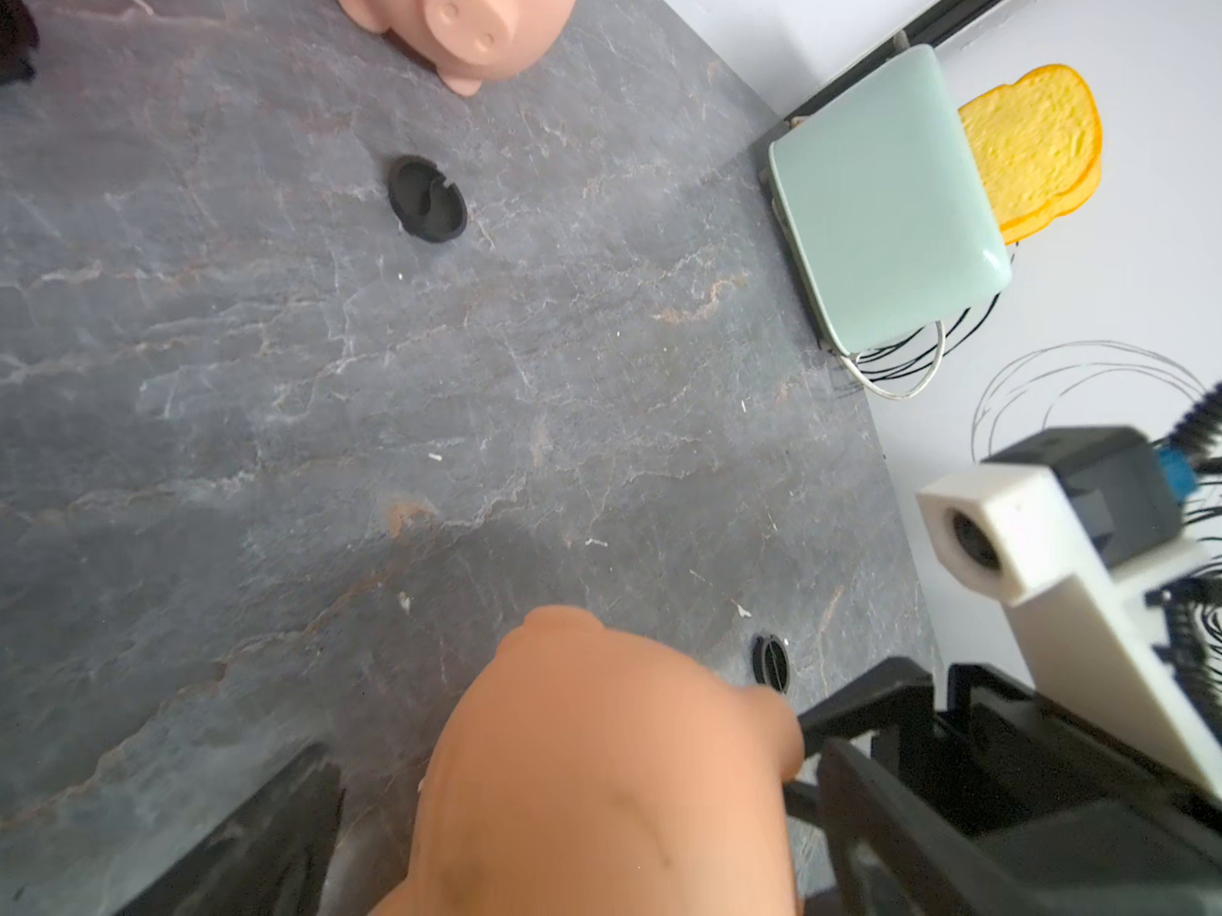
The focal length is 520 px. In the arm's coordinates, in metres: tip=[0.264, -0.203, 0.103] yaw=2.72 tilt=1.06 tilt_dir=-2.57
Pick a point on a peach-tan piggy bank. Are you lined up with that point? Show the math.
Peach-tan piggy bank: at (481, 34)
Going straight down, the gripper lands at: (360, 715)
Offset right in the picture ≈ -0.004 m
Offset up in the picture ≈ 0.235 m
Picture right, in the arm's axes = (cos(yaw), sin(yaw)) = (cos(2.72), sin(2.72)) = (-0.912, 0.409)
Picture up, in the arm's axes = (-sin(yaw), cos(yaw)) = (-0.409, -0.912)
Move = offset right × picture right + offset up × picture up = -0.004 × (-0.912, 0.409) + 0.235 × (-0.409, -0.912) = (-0.092, -0.216) m
New position = tip + move = (0.264, -0.203) + (-0.092, -0.216) = (0.172, -0.419) m
Distance to move = √((-0.092)² + (-0.216)²) = 0.235 m
Lined up (within 0.02 m)? 0.235 ≥ 0.02, so no
